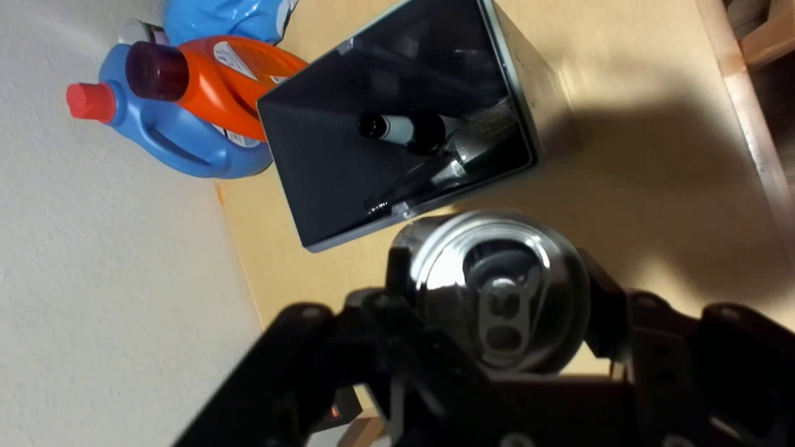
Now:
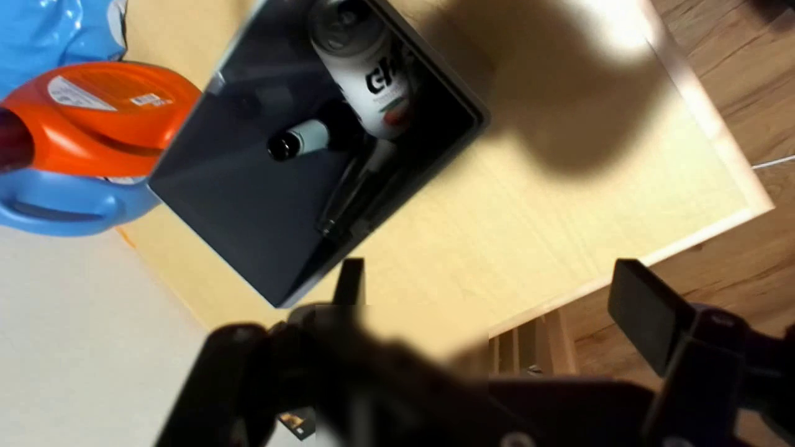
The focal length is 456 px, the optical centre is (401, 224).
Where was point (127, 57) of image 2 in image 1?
[280, 45]
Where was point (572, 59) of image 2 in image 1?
[671, 155]
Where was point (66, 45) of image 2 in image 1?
[239, 21]
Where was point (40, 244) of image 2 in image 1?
[154, 172]
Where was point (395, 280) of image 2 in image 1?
hidden
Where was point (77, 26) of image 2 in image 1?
[253, 9]
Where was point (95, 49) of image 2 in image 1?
[259, 32]
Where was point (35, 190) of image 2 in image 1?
[171, 125]
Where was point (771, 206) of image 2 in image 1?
out of view
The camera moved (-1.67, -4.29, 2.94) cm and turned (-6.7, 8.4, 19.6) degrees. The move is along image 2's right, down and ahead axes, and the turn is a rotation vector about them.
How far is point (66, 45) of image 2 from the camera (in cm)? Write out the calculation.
In image 1: (239, 21)
Lens distortion: small
With the camera's turn undone = (239, 21) rotated by (6.7, -8.4, -19.6) degrees = (69, 24)
Shift in y = 24 - 45 = -21 px
Pixels from centre = 24 - 224 = -200 px
Depth = (focal length * move down - pixels from centre * move ahead) / shift = (456 * (-4.29) - (-200) * 2.94) / (-21) = (-1956.24 - (-588)) / (-21) = -1368.24 / (-21) = 65.2 cm
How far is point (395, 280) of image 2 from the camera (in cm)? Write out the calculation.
In image 1: hidden, so can't triangulate
Depth ≈ 73.6 cm
